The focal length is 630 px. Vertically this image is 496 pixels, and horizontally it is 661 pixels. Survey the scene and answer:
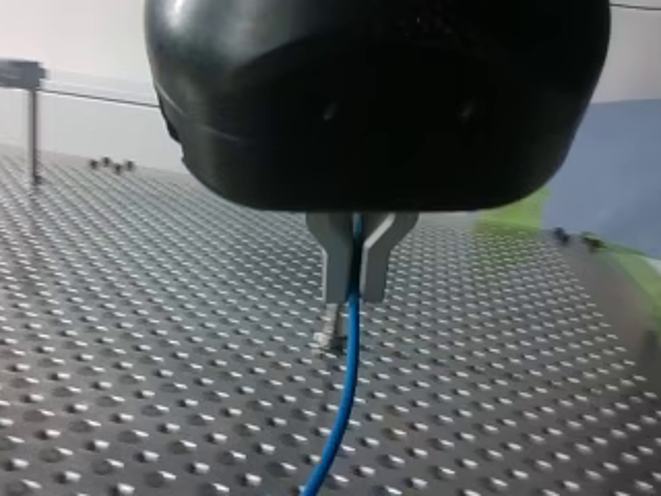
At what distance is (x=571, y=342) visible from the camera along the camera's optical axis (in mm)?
398

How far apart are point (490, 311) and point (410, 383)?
0.457 ft

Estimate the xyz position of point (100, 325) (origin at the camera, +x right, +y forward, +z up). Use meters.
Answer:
(-0.123, 0.329, -0.041)

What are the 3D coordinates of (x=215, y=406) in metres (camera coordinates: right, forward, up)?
(-0.050, 0.269, -0.069)

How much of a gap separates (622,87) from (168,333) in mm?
1169

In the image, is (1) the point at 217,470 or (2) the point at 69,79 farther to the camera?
(2) the point at 69,79

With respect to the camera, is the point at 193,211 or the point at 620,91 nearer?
the point at 193,211

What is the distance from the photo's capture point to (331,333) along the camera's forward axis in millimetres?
340

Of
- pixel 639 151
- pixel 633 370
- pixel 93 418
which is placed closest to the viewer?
pixel 93 418

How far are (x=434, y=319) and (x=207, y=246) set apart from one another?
189 millimetres

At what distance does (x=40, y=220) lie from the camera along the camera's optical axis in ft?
1.621

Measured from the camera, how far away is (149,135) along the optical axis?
121.8 cm

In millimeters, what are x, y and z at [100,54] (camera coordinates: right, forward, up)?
(-539, 1469, 452)

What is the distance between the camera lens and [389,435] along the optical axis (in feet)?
0.879

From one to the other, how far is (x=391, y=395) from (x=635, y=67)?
1152 mm

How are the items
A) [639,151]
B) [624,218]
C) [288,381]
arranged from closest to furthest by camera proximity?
[288,381] < [624,218] < [639,151]

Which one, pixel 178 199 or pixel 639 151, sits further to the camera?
pixel 639 151

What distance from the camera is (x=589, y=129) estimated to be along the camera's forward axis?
1.062 m

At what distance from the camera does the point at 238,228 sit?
548 millimetres

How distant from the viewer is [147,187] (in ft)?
2.151

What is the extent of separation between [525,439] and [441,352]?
0.081 metres

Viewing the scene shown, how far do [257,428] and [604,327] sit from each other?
0.908 ft

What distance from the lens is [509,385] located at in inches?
12.84
